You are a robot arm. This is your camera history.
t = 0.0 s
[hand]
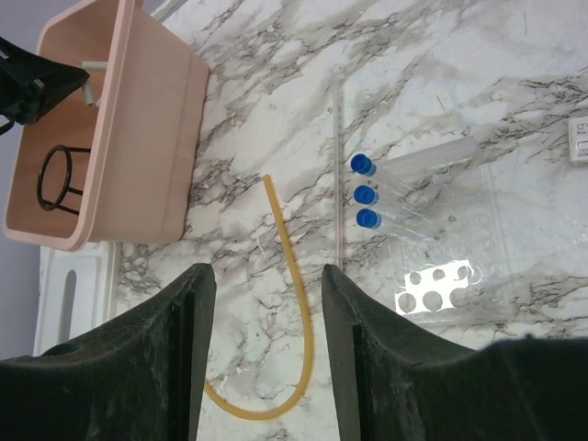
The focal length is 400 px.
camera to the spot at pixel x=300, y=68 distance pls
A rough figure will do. About 17 in
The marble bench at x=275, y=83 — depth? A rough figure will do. About 18 in
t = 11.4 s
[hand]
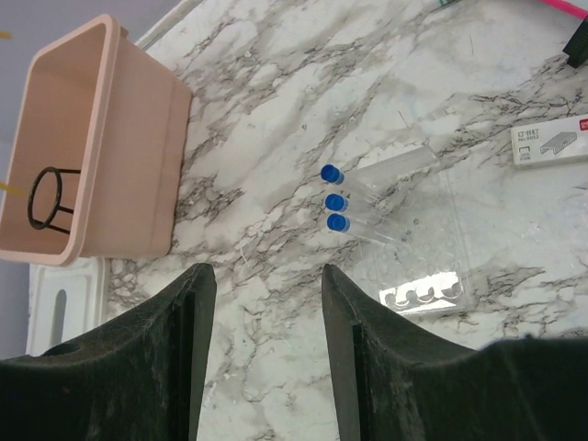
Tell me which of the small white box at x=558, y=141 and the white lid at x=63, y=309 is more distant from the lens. The white lid
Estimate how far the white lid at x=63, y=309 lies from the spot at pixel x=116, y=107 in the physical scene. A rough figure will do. About 15 in
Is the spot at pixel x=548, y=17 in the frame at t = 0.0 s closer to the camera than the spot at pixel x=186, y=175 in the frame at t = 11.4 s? Yes
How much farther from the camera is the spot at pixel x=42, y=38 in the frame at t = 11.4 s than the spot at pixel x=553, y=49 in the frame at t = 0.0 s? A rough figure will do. 13 in
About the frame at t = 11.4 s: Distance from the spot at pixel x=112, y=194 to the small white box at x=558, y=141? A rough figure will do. About 17 in
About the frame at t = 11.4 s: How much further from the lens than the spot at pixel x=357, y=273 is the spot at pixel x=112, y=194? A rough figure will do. About 2 in
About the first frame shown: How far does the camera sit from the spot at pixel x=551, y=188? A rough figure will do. About 11 in
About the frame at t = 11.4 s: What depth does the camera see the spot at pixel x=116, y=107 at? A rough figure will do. About 17 in
